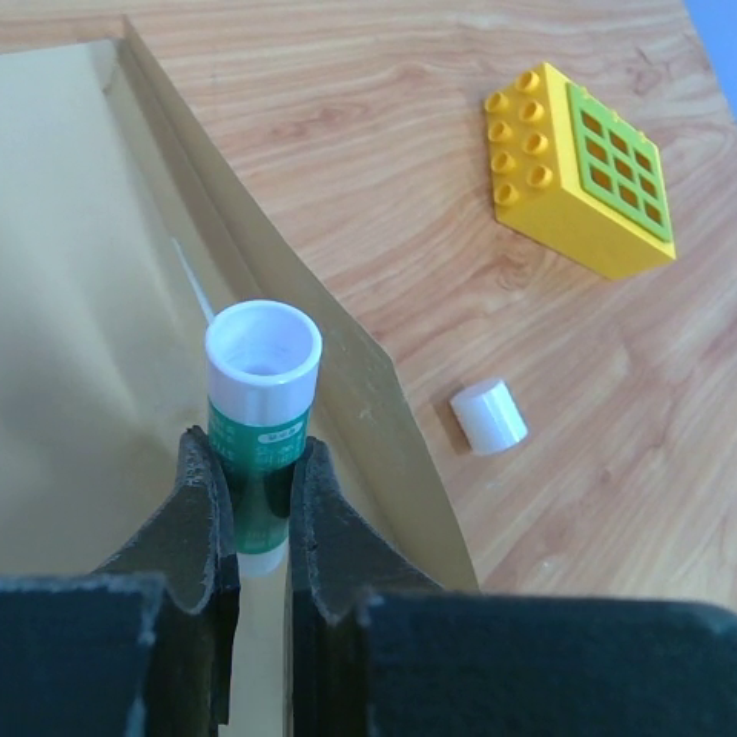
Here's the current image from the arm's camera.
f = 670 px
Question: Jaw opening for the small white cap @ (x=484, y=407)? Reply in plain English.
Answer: About 2 centimetres, judging by the image.

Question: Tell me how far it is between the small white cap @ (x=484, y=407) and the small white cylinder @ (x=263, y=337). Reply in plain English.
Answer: 14 centimetres or so.

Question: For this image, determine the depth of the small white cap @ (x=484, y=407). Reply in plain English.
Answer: Somewhere near 23 centimetres.

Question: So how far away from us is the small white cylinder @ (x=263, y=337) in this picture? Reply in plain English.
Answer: The small white cylinder @ (x=263, y=337) sits about 11 centimetres away.

